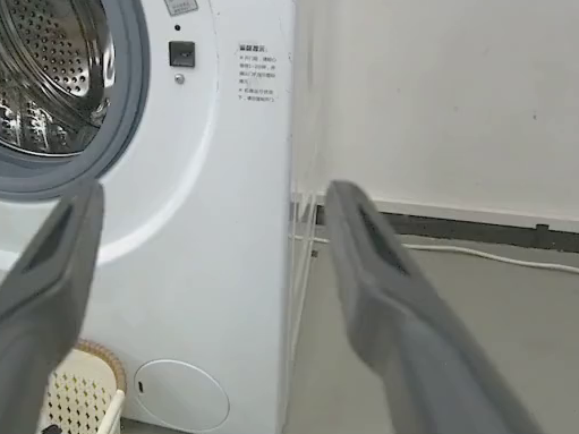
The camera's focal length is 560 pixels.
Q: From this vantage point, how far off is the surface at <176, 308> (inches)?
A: 22.4 inches
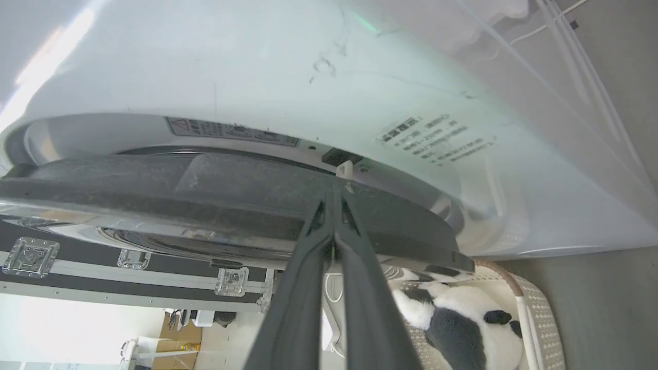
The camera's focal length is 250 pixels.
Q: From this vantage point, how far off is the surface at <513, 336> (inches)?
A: 15.0 inches
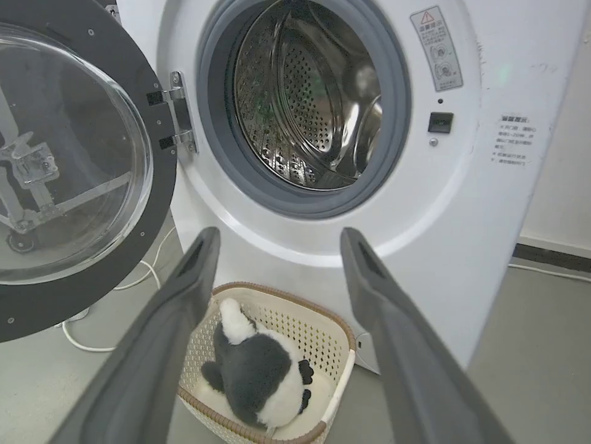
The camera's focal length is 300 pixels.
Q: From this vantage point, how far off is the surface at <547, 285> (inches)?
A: 30.5 inches
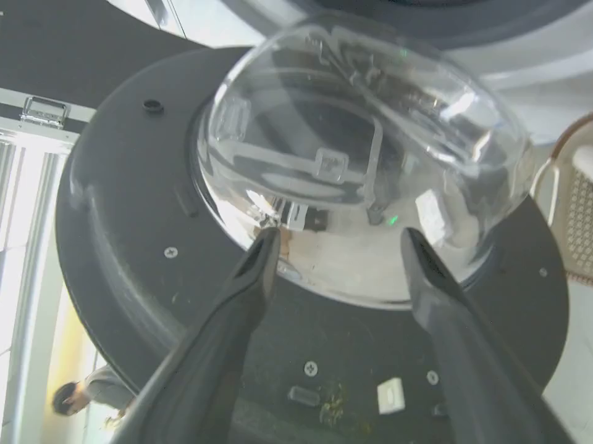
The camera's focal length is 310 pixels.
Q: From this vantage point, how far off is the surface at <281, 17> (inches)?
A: 15.5 inches
